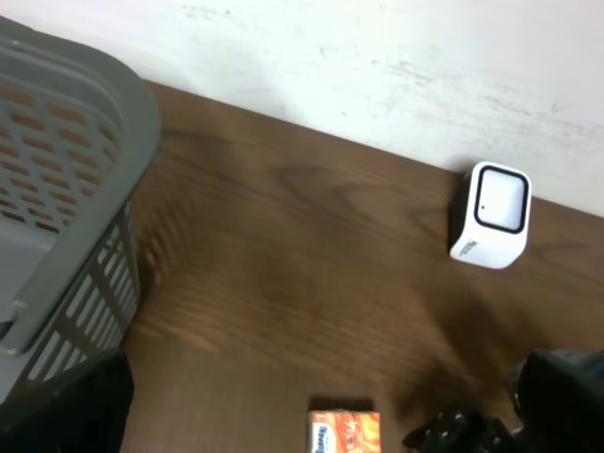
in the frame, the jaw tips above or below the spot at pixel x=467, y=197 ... Below
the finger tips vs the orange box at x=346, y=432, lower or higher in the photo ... Higher
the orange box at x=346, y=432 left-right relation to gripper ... Right
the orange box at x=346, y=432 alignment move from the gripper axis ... Right by 0.02 m, down by 0.29 m
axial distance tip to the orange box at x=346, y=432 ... 0.20 m
